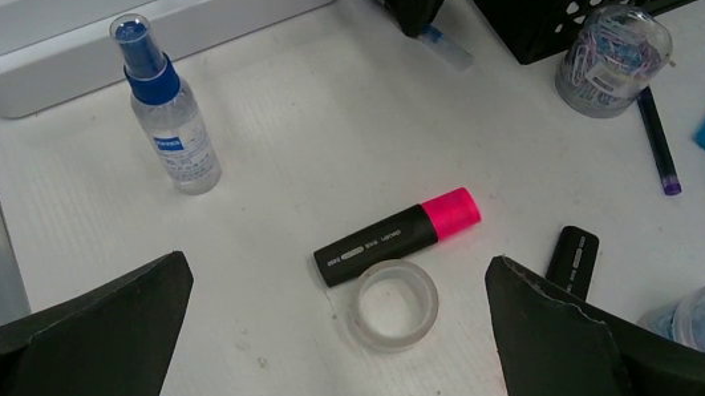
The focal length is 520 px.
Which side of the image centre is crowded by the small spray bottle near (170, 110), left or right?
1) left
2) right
1)
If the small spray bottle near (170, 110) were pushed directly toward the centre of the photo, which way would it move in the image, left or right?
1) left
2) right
2)
